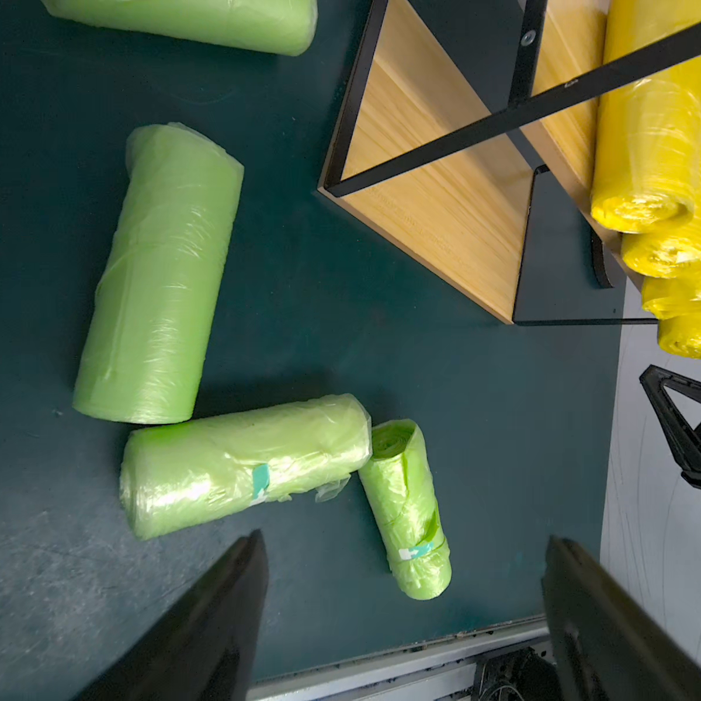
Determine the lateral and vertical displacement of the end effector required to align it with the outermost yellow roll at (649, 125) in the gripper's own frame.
right by 12.3 centimetres / up by 8.9 centimetres
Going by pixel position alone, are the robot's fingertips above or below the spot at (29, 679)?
above
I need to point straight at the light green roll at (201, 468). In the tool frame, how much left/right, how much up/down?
left by 10.5 centimetres / down by 5.7 centimetres
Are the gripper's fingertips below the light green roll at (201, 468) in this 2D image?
yes
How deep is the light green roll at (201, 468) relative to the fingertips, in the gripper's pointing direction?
8.9 centimetres
